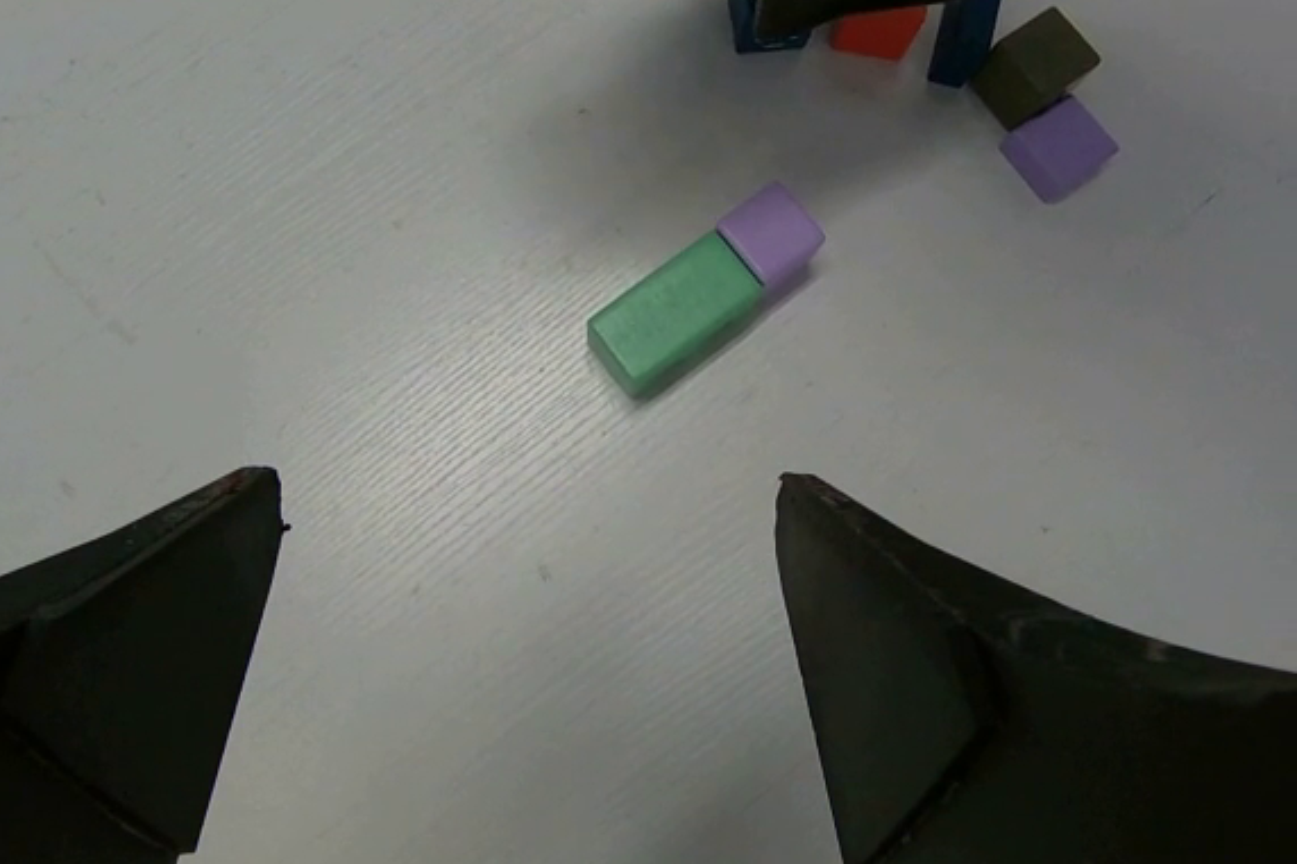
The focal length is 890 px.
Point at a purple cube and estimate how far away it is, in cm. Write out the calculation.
Position in the image: (1062, 146)
Edges: (1035, 119), (1087, 182)
Apparent span = √((1087 - 1035)² + (182 - 119)²) = 82 px
True span ≈ 3.2 cm
Distance = focal length · true span / apparent span = 890 · 3.2 / 82 = 34.7 cm
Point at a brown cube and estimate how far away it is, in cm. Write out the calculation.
Position in the image: (1032, 66)
Edges: (1005, 36), (1058, 98)
Apparent span = √((1058 - 1005)² + (98 - 36)²) = 82 px
True span ≈ 3.1 cm
Distance = focal length · true span / apparent span = 890 · 3.1 / 82 = 33.6 cm
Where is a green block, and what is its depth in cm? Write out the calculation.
Position in the image: (670, 320)
Edges: (606, 367), (745, 265)
Apparent span = √((745 - 606)² + (367 - 265)²) = 172 px
True span ≈ 6.3 cm
Distance = focal length · true span / apparent span = 890 · 6.3 / 172 = 32.6 cm
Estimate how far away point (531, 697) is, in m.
0.328
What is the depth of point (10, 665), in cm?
7.8
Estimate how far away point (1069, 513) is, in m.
0.332
